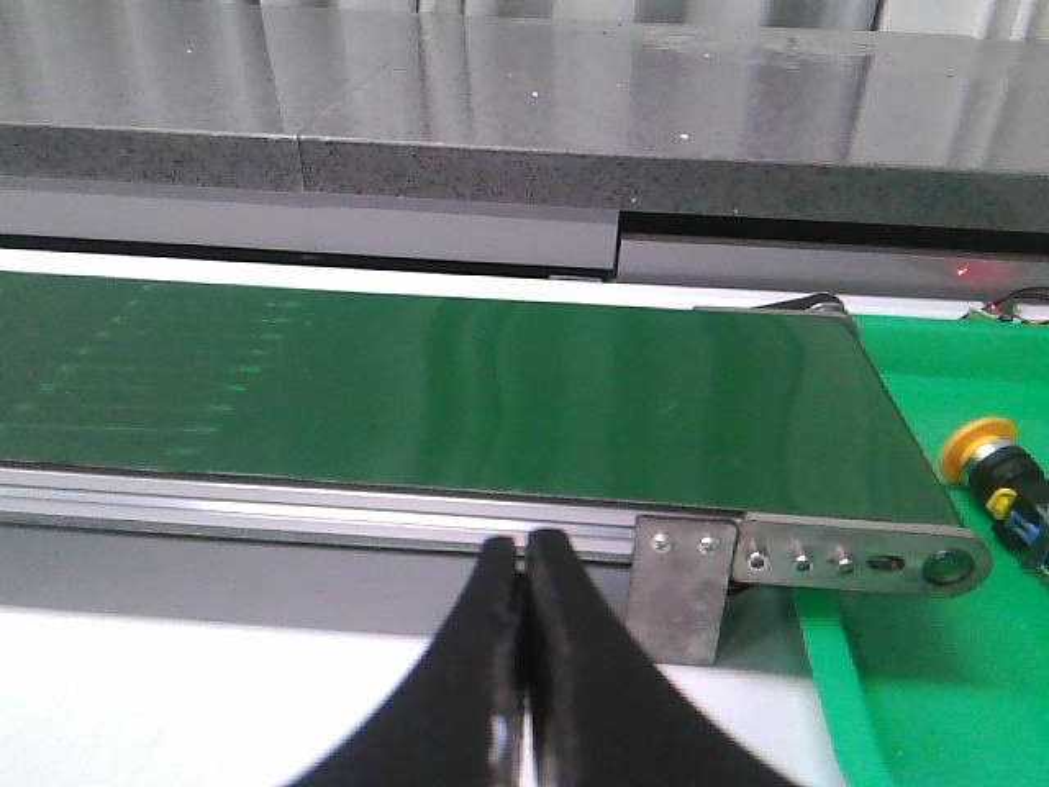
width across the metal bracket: 1.3 inches.
